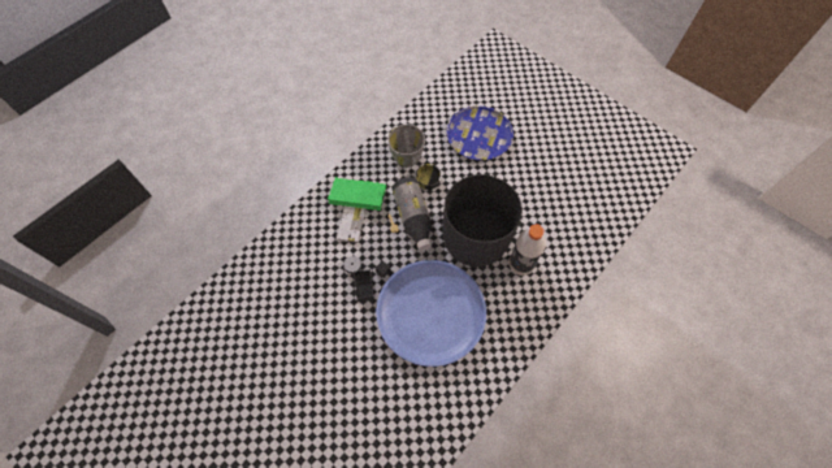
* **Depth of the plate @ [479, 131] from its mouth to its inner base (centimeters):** 1.3 centimetres
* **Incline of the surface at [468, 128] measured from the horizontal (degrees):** 0°
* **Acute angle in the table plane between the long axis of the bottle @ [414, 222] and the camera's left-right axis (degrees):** 74°
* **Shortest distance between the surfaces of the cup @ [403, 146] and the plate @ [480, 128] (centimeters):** 7.6 centimetres
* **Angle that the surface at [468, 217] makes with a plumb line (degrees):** 89°
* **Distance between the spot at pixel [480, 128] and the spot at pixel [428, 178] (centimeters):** 21.0 centimetres
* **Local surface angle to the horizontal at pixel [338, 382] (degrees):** 0°
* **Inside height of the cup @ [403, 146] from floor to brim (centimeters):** 7.0 centimetres
